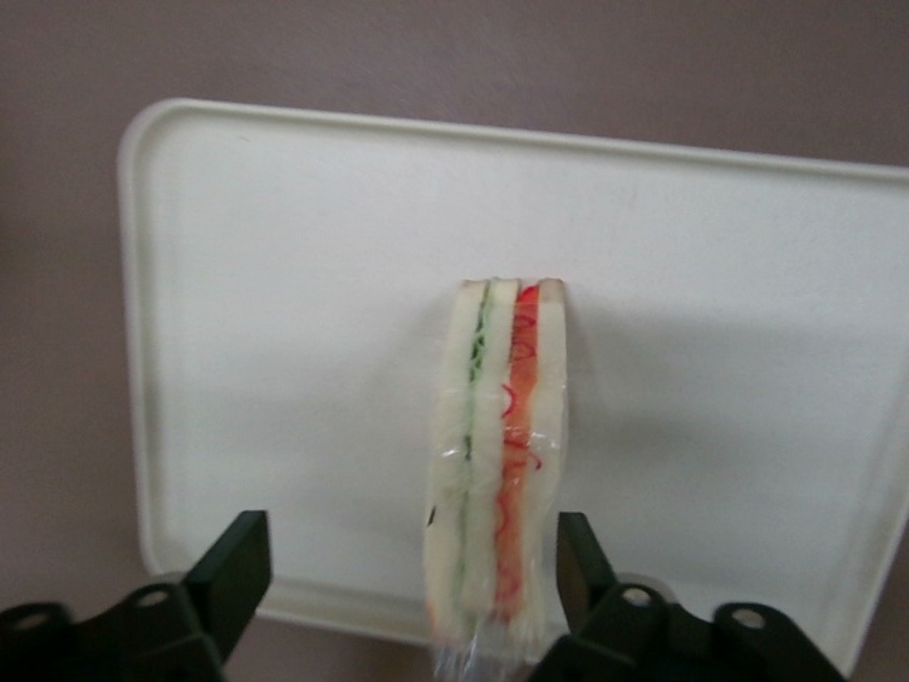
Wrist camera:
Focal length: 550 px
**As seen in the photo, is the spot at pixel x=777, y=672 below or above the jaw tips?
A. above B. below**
B

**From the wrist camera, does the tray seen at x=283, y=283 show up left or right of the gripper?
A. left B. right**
A

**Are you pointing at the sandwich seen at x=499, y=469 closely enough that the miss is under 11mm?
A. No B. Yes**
A

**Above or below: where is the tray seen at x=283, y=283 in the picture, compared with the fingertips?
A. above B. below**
A

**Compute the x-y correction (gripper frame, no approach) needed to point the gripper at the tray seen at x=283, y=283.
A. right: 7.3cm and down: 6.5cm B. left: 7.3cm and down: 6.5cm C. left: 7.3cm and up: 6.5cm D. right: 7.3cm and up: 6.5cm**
C

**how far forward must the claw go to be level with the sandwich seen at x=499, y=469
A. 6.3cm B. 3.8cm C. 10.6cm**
B

